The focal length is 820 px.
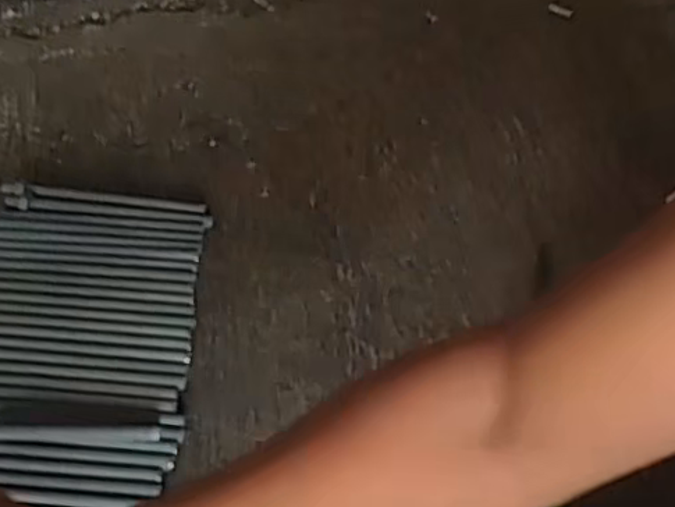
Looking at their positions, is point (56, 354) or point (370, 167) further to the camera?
point (370, 167)

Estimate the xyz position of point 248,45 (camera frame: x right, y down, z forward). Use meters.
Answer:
(-0.109, -0.254, 1.012)

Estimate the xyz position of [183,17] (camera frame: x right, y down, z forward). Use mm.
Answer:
(-196, -300, 1057)

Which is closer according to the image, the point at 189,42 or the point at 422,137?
the point at 422,137

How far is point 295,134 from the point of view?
907mm

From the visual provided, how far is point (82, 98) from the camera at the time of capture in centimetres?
94.5

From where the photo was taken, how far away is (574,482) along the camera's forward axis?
1.134ft

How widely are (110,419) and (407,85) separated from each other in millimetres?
526

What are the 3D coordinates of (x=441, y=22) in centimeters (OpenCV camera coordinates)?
(12.9, -28.5, 102.4)

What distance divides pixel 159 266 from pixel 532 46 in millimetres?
550

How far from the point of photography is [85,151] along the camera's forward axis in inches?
34.28

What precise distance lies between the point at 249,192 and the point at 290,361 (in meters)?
0.206

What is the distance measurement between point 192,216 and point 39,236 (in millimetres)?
143

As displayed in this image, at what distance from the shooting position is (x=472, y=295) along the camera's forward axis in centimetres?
75.8

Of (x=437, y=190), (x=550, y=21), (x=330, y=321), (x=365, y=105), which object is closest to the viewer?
(x=330, y=321)

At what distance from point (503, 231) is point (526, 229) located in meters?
0.025

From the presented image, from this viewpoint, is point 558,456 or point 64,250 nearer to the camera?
point 558,456

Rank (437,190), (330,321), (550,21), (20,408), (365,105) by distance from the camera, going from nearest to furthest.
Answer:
(20,408) < (330,321) < (437,190) < (365,105) < (550,21)

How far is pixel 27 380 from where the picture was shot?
682 mm

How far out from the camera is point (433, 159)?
873mm

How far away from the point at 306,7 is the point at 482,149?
1.099 feet

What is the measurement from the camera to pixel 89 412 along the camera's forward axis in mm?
659

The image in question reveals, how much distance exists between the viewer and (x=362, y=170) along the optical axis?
86.7cm
